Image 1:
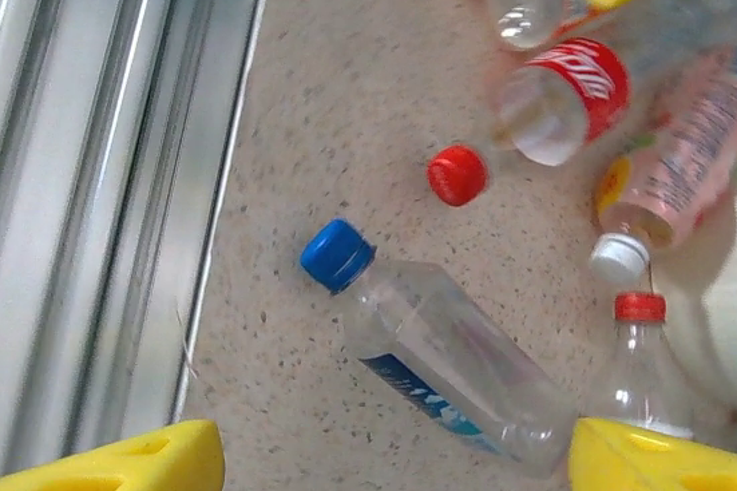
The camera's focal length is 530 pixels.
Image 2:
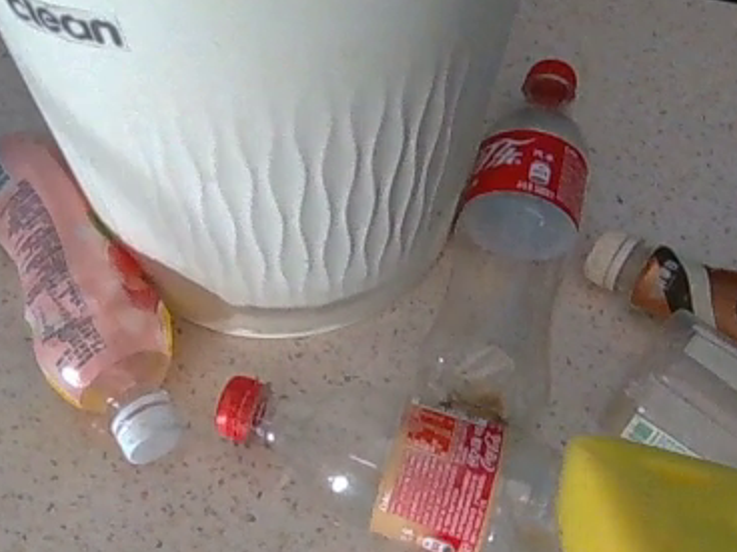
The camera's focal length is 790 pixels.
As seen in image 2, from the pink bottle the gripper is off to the right.
